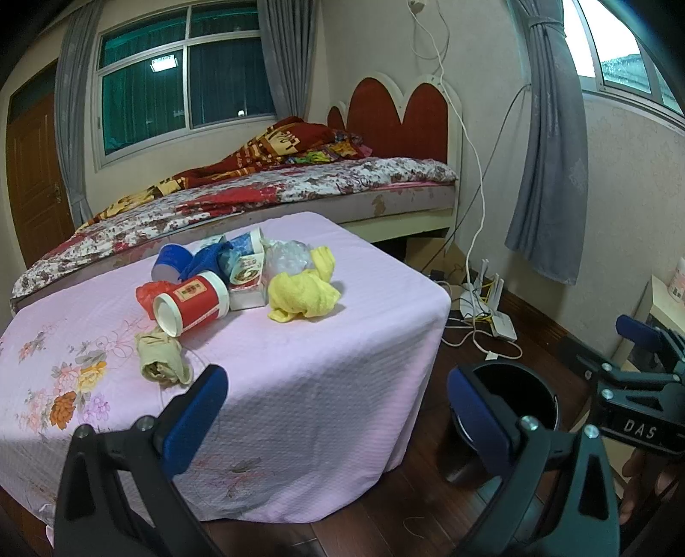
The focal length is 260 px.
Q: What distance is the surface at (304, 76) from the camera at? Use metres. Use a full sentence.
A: The surface at (304, 76) is at a depth of 1.663 meters.
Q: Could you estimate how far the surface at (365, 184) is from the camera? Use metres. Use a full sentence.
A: The depth of the surface at (365, 184) is 0.862 meters.
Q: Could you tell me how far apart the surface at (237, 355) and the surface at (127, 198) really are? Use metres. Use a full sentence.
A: The surface at (237, 355) and the surface at (127, 198) are 1.920 meters apart.
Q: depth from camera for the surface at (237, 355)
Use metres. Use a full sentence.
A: Along the camera's viewing axis, the surface at (237, 355) is 0.277 meters out.
